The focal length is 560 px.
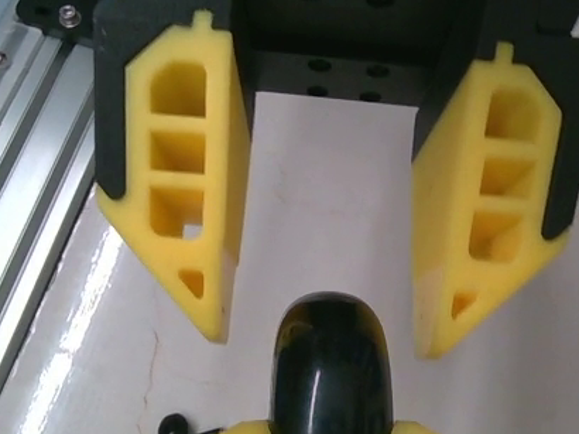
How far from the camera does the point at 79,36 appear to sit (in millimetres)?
365

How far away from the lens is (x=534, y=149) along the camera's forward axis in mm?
106

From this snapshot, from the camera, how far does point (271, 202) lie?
0.337 meters

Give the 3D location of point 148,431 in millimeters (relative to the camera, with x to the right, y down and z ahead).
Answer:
(-72, 110, 282)

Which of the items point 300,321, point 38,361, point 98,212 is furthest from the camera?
point 98,212

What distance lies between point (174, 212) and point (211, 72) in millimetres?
29

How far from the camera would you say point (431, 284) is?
4.56 inches

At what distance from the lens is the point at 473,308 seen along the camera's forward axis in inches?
4.28

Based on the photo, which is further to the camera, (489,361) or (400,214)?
(400,214)

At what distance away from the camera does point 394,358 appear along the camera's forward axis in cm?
30.5

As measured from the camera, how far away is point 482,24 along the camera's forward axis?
0.105 m

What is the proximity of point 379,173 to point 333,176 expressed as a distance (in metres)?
0.029

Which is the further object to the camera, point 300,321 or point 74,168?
point 74,168

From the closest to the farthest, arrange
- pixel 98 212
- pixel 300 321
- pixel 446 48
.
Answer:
pixel 300 321, pixel 446 48, pixel 98 212

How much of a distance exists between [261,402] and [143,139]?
21.6cm

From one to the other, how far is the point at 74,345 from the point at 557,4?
0.275m

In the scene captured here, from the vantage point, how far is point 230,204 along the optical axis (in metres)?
0.115

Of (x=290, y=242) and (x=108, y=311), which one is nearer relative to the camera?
(x=108, y=311)

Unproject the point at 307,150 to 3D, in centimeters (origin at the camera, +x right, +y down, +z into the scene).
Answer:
(1.2, -4.1, 35.2)

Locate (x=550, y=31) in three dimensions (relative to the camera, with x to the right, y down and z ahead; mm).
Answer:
(50, -36, 106)

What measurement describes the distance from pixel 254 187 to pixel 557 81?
0.246 metres

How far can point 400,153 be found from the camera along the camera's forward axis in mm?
356

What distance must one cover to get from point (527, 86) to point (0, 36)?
0.357 metres
